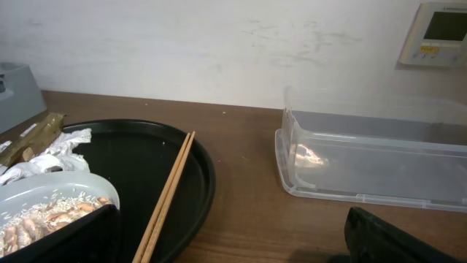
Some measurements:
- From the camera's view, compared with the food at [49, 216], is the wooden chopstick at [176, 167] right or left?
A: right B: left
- A
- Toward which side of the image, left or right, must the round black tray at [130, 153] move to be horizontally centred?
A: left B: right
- B
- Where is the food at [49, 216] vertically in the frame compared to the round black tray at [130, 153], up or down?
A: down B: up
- A
